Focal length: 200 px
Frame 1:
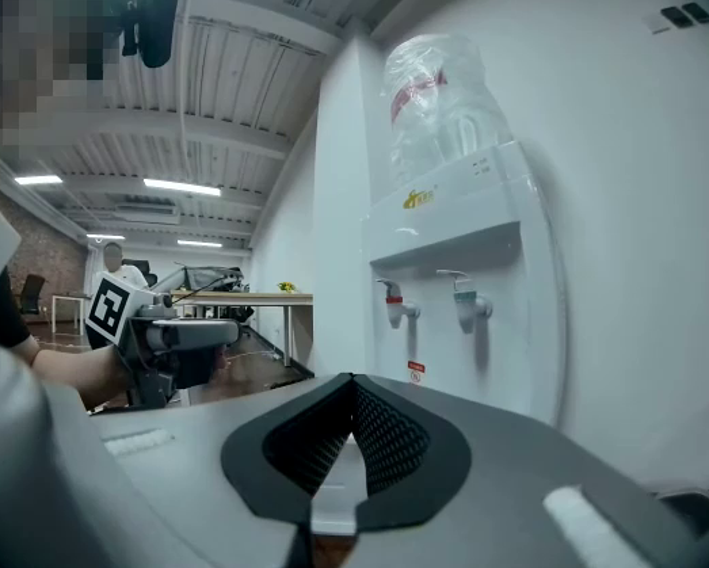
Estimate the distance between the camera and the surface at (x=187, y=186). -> Roughly 2.39m.
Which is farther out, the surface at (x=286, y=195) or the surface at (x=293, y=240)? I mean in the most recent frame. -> The surface at (x=286, y=195).
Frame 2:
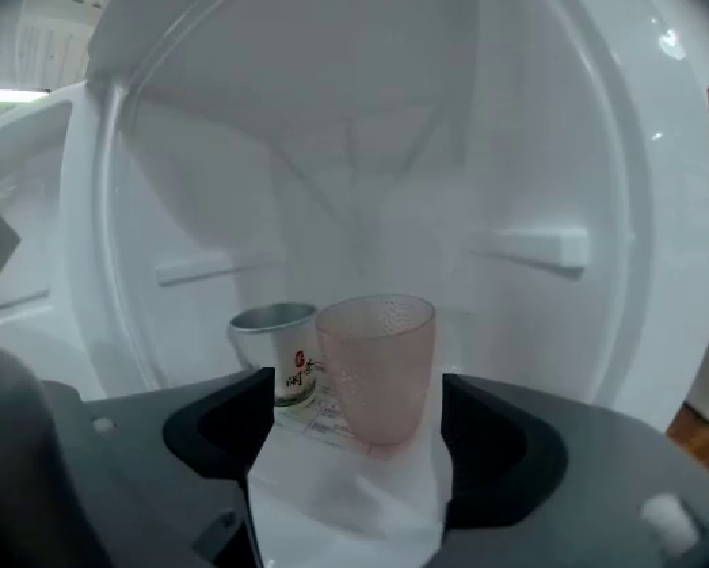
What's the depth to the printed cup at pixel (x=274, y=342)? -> Roughly 0.15m.
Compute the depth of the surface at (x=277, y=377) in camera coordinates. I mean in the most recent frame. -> Roughly 0.16m.
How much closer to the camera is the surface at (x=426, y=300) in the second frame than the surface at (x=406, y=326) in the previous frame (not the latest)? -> 0.14m.
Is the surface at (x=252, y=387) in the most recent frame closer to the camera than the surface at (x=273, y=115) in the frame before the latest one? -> Yes.
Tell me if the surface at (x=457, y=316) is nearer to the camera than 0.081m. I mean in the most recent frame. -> No.
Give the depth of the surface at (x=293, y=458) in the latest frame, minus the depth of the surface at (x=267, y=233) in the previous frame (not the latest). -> -3.40m.
